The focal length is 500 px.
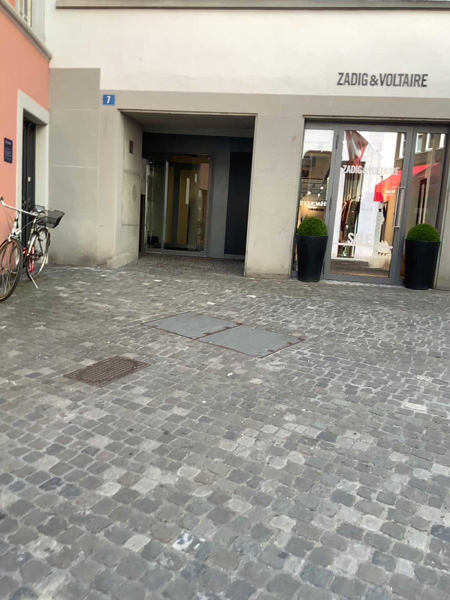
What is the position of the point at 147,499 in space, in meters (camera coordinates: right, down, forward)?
(-0.33, 0.85, 2.12)

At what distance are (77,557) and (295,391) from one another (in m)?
1.84

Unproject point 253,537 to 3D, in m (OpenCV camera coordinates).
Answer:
(0.10, 0.91, 1.91)

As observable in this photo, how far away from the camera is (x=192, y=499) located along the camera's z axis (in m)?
2.12

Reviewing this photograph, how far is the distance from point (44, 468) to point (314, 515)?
124 cm

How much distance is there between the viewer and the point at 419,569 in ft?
5.84

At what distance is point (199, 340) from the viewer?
4336mm

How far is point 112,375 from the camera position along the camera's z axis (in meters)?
3.47

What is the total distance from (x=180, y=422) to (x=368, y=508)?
113 cm

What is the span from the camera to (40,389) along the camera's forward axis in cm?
319

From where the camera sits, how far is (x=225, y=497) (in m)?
2.15

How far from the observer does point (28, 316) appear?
4.86 meters

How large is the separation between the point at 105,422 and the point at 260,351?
5.33ft

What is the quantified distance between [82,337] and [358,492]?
2.81m

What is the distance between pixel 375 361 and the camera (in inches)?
156

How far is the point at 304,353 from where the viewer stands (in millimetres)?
4062

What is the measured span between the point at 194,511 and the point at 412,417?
61.2 inches

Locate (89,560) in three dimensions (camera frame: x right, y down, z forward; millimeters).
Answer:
(-484, 927, 1768)
